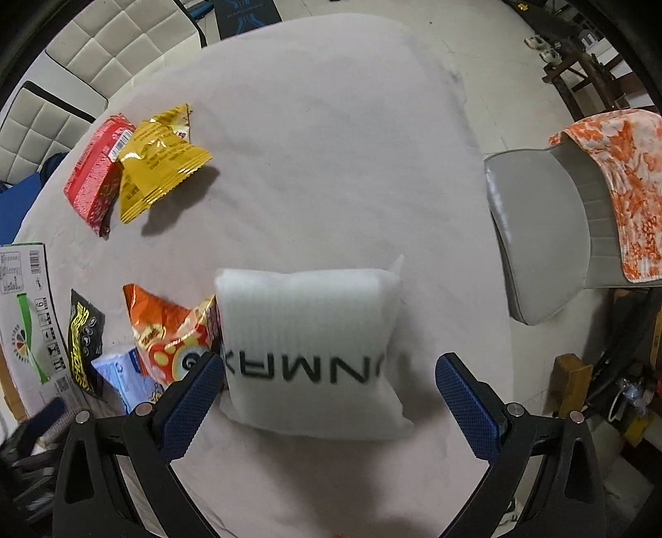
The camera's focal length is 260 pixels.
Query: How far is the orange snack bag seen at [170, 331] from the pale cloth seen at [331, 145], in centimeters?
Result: Close to 15.8 cm.
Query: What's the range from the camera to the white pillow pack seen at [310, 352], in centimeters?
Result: I'd estimate 11.3 cm.
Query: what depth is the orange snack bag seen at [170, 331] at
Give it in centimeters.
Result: It's 13.5 cm away.
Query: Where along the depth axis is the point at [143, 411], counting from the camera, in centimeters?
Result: 6.3 cm.
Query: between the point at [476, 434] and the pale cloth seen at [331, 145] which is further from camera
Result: It would be the pale cloth seen at [331, 145].
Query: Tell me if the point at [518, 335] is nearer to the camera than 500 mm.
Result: No.
